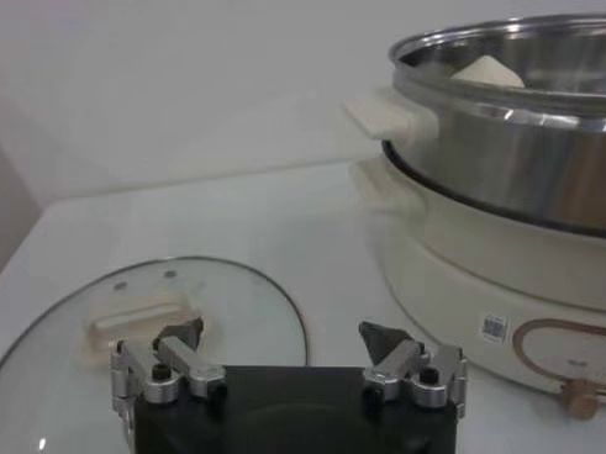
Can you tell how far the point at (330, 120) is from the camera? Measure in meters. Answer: 0.634 m
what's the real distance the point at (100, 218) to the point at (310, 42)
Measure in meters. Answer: 0.386 m
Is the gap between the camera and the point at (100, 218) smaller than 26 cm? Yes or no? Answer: no
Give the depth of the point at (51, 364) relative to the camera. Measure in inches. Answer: 13.7 in
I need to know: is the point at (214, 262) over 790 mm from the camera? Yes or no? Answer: no
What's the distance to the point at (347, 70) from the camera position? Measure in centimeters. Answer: 59.9 cm
